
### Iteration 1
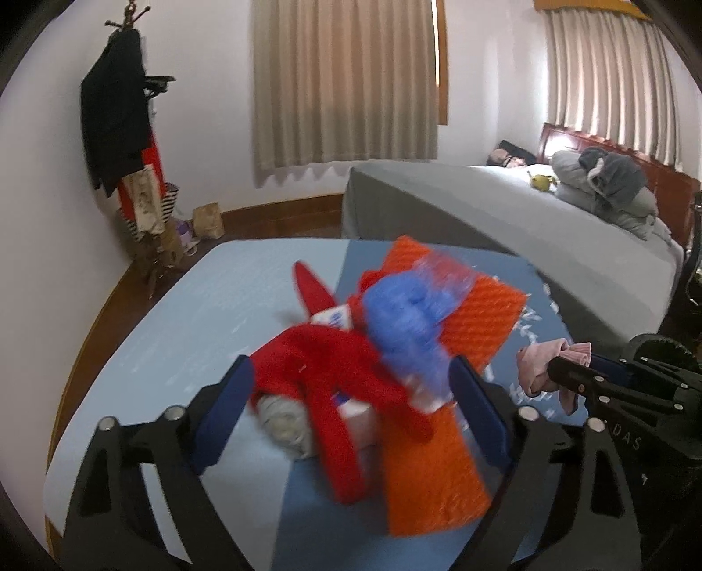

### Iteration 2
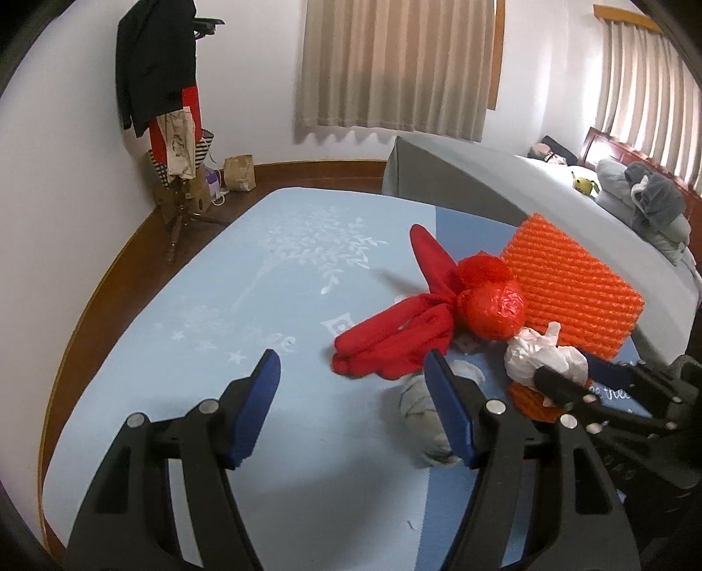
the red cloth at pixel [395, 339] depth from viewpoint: 18.1 cm
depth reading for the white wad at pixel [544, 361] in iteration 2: 14.4 cm
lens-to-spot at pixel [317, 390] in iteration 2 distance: 17.1 cm
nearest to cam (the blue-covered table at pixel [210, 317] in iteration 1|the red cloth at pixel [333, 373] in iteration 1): the red cloth
